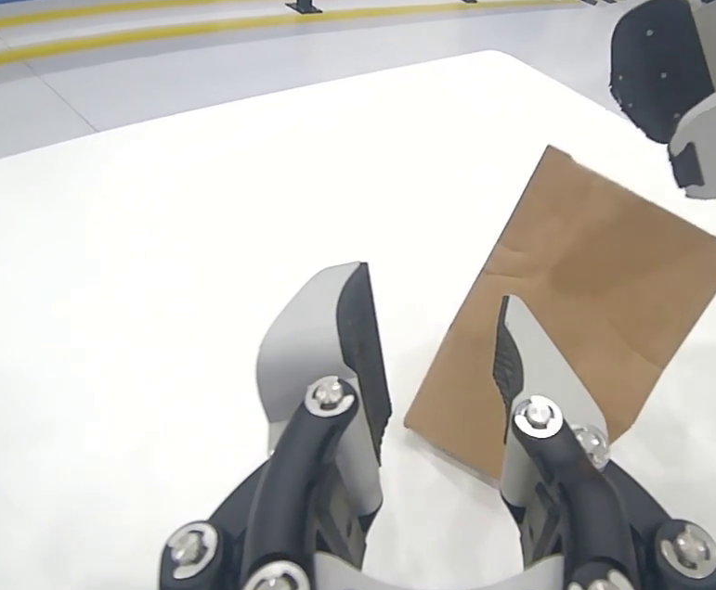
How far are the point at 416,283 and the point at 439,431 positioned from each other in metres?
0.129

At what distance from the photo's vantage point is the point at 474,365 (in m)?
0.180

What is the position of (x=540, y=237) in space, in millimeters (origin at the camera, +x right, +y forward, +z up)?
(69, 162, 22)

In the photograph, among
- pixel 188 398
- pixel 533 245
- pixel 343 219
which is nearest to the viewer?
pixel 533 245

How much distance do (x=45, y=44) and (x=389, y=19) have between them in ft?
5.638

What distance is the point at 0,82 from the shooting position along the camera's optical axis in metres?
1.597

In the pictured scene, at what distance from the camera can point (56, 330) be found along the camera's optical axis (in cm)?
26.3

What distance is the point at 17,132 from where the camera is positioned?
143.3 cm

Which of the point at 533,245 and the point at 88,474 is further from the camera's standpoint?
the point at 88,474

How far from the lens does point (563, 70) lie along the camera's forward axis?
2.600m

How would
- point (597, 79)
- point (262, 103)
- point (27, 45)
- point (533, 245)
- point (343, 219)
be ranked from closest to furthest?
point (533, 245)
point (343, 219)
point (262, 103)
point (27, 45)
point (597, 79)

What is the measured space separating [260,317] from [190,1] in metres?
2.450

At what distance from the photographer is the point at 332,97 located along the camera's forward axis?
48.4cm

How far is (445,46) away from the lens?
2.475 meters

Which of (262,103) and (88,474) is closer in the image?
(88,474)

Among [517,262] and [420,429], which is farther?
[420,429]

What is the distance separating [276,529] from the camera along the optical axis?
69mm

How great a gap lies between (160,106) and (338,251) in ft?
5.192

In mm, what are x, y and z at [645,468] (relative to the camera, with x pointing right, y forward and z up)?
(170, 237, -104)

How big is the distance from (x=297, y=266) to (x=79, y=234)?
0.138 m

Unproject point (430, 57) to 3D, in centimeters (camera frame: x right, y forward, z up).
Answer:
(37.7, 233.0, 125.9)

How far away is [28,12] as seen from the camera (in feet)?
6.051

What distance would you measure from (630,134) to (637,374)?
53.8cm
